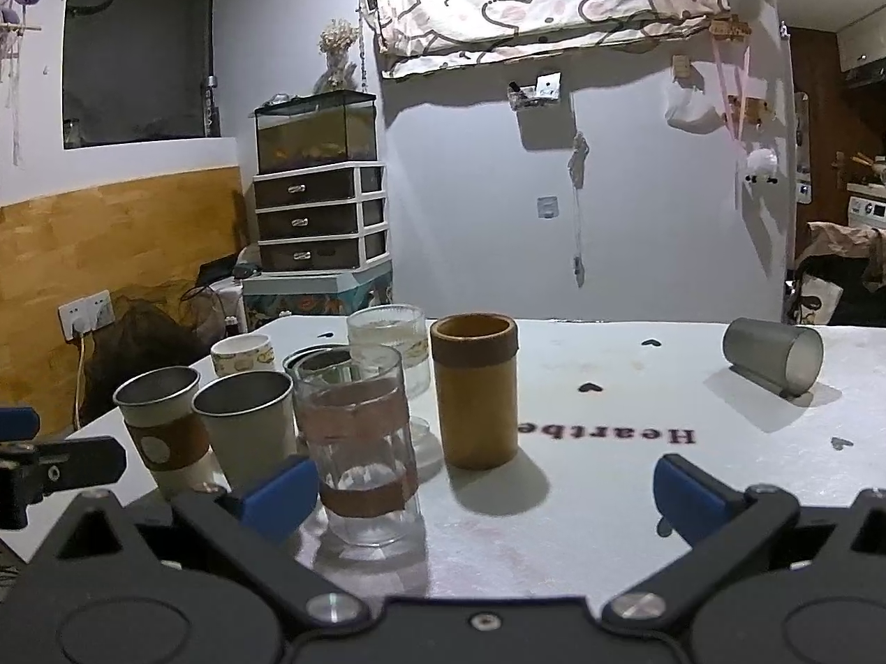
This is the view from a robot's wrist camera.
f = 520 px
left or right: which way must the grey metal cup at (783, 353) shift to be centred horizontally in the frame?
Answer:
Left.
To reach the tall brown cup at (473, 347), does the grey metal cup at (783, 353) need to go left or right, judging by the image?
Answer:
Left.
Does the tall brown cup at (473, 347) have a width smaller than 30mm? (yes/no)
Answer:
No.
